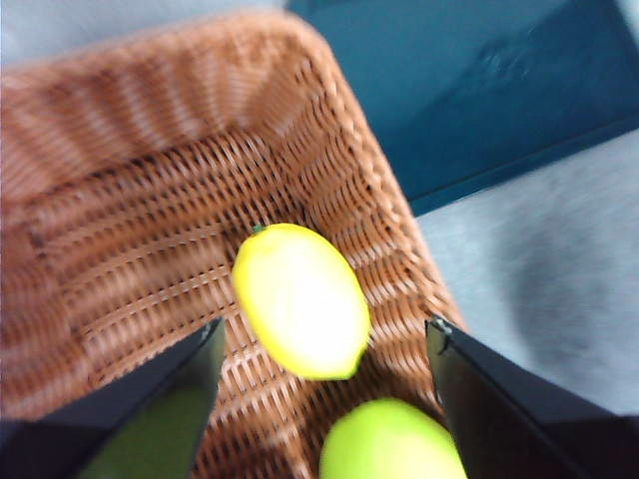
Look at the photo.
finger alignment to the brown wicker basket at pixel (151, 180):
Left 95 millimeters and up 16 millimeters.
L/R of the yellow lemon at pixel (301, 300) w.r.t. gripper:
Left.
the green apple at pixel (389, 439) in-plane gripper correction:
Right 26 millimeters and down 70 millimeters.
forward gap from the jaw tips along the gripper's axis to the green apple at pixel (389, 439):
31 millimeters.
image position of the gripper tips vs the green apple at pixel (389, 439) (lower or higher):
Higher.
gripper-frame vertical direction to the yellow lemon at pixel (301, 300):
Down.
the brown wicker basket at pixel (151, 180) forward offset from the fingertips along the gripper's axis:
127 millimeters.
